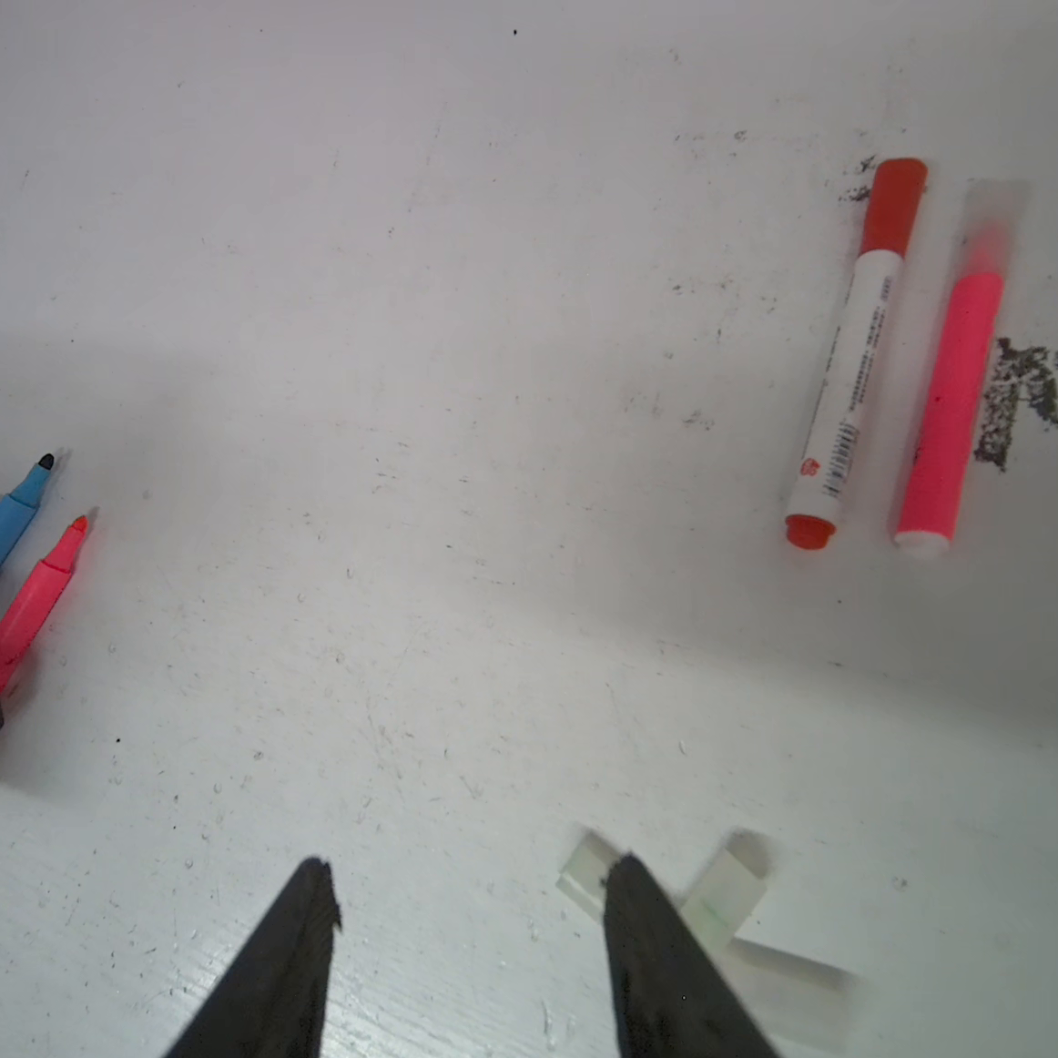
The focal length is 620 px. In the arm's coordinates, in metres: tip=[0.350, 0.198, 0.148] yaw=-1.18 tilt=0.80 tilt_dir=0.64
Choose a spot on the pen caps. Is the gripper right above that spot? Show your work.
Pen caps: at (730, 890)
Going straight down, the gripper lands at: (558, 801)
Error right in the image ~ 0.055 m
Error up in the image ~ -0.025 m
Image right, in the arm's axes = (cos(yaw), sin(yaw)) = (cos(-1.18), sin(-1.18)) = (0.381, -0.925)
Image up, in the arm's axes = (-sin(yaw), cos(yaw)) = (0.925, 0.381)
Move = error right * image right + error up * image up = 0.055 * (0.381, -0.925) + (-0.025) * (0.925, 0.381) = (-0.002, -0.060) m
Target = tip + move = (0.350, 0.198) + (-0.002, -0.060) = (0.348, 0.138) m
Distance to move = sqrt((-0.002)**2 + (-0.060)**2) = 0.060 m
Lined up (within 0.02 m)? 0.060 >= 0.02, so no
